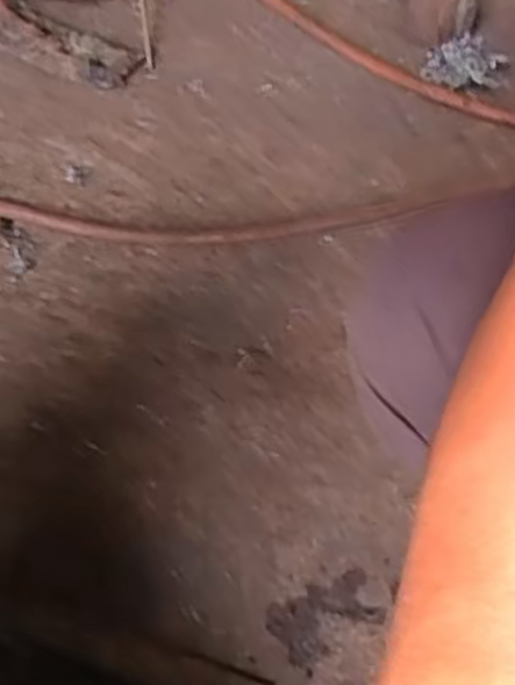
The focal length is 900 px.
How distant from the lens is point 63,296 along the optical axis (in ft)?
2.663

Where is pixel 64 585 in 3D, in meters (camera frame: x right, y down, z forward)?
(-0.140, 0.177, 0.631)

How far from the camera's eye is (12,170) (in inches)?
35.97

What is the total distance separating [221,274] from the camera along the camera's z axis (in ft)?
2.803

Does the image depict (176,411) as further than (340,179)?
No

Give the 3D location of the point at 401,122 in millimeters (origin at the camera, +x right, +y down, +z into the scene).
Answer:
(155, -239, 1025)

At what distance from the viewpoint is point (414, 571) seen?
0.278 metres

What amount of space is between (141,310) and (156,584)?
272 mm

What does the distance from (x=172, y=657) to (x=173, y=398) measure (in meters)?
0.231

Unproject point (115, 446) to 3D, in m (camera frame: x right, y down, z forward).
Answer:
(-0.115, 0.085, 0.718)

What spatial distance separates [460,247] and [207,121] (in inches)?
25.47

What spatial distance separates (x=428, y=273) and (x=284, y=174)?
1.948 ft

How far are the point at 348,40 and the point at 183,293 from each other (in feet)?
1.473

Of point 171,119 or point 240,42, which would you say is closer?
point 171,119

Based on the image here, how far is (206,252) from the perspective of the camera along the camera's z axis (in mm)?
866

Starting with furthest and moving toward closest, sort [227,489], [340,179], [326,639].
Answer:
[340,179]
[227,489]
[326,639]

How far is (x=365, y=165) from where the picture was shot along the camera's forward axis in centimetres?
97.5

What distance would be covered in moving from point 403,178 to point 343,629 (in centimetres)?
50.1

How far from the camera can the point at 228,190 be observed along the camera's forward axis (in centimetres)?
93.3

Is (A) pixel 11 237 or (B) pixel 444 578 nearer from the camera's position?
(B) pixel 444 578

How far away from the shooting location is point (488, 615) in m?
0.252

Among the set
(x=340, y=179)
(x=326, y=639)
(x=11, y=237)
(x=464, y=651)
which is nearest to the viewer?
(x=464, y=651)

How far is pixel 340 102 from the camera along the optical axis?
1034 mm
